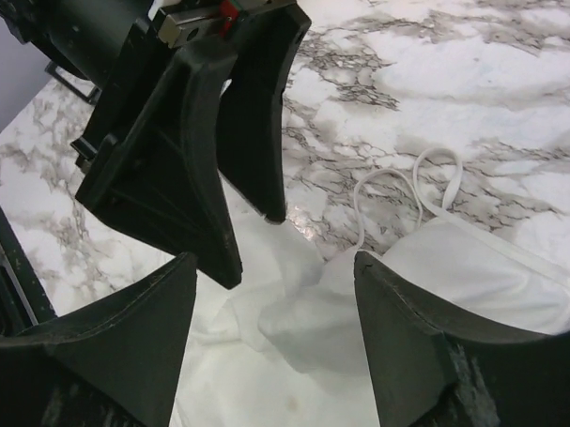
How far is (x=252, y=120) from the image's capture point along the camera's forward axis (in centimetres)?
19.8

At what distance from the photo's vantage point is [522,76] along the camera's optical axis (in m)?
0.30

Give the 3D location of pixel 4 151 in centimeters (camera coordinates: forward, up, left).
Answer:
(57.9, 9.8, 44.3)

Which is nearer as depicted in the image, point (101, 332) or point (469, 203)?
point (101, 332)

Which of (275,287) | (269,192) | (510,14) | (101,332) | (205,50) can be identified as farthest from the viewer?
(510,14)

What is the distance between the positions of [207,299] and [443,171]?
229 mm

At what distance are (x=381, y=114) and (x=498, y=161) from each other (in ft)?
0.36

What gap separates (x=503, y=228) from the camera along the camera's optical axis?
0.26m

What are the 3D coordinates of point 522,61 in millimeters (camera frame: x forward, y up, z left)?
(309, 130, -203)

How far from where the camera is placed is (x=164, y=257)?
1.214 ft

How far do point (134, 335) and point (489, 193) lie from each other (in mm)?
271

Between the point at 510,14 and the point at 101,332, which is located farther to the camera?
the point at 510,14

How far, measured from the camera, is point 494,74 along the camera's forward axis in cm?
31.4

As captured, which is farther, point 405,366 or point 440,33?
point 440,33

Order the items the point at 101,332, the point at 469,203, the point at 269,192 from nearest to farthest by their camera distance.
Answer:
1. the point at 101,332
2. the point at 269,192
3. the point at 469,203

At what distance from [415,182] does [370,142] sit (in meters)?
0.06

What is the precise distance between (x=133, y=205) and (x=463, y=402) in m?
0.16

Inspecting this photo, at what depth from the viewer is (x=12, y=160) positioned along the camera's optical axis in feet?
1.83

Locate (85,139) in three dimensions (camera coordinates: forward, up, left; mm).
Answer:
(162, 33, 88)

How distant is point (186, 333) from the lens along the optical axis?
0.13 meters

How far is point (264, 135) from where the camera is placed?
0.20 meters

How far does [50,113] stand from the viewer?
57.2 cm
